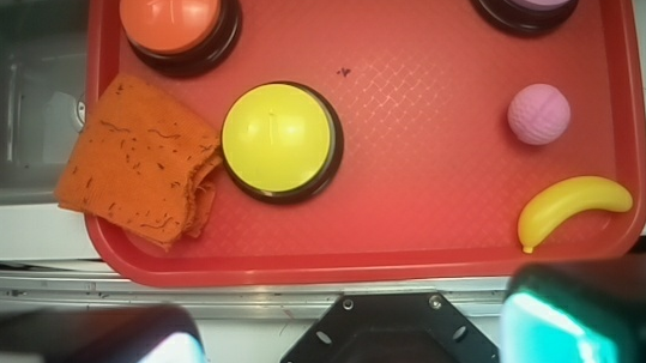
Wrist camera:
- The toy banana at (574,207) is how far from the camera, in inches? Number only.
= 11
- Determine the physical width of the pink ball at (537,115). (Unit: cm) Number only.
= 4
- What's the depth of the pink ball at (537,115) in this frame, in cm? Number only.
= 26
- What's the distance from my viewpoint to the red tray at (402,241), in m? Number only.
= 0.30
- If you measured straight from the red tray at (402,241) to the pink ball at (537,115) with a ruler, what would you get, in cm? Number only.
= 13
